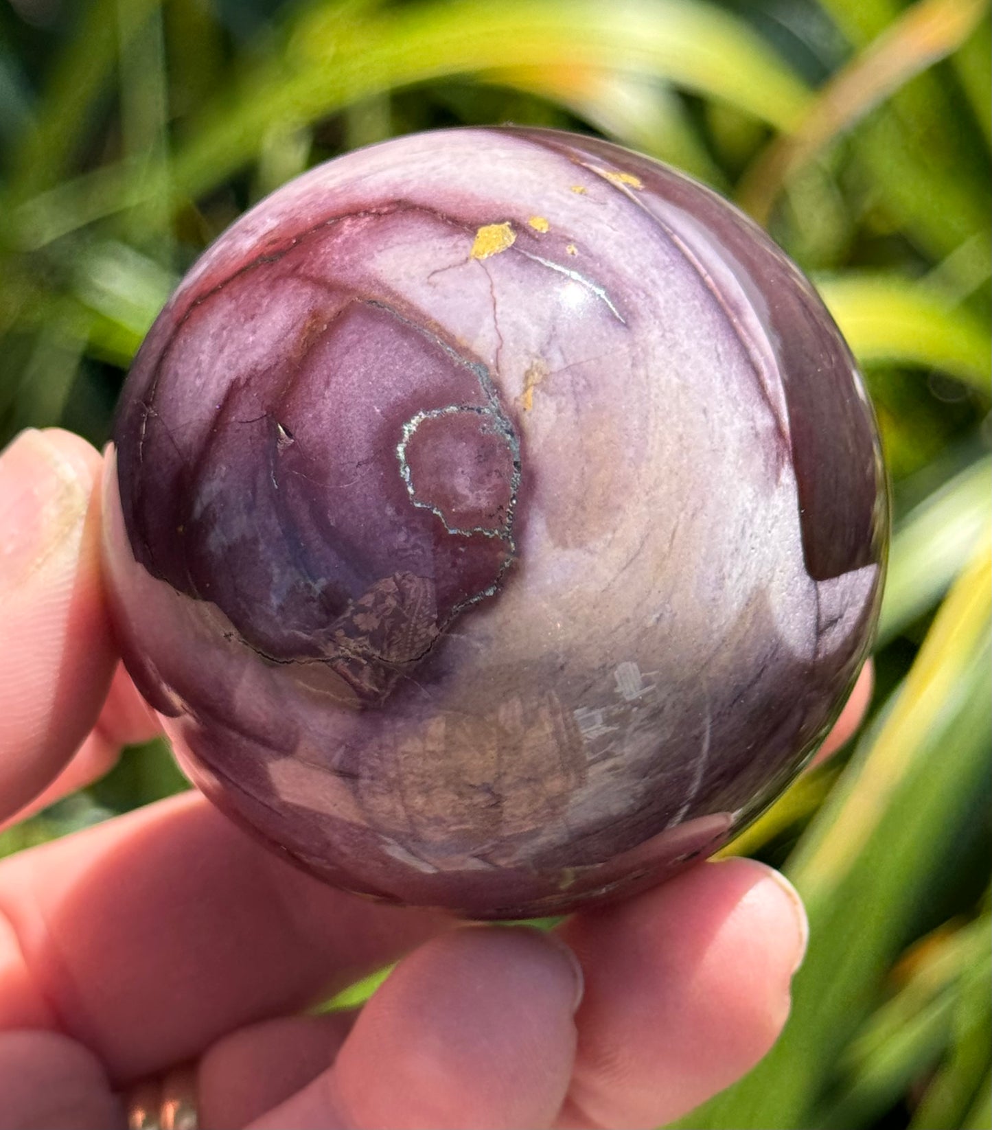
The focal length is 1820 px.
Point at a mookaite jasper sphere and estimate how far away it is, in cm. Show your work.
Position in the image: (495, 519)
Edge pixels: (489, 129), (500, 914)
Span in the image = sqrt((500 - 489)^2 + (914 - 129)^2) = 785 px
Real span: about 5.6 cm
Depth = focal length * real span / span in the image = 1820 * 5.6 / 785 = 13.0 cm
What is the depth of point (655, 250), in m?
0.132
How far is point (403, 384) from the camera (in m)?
0.126
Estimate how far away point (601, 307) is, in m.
0.128
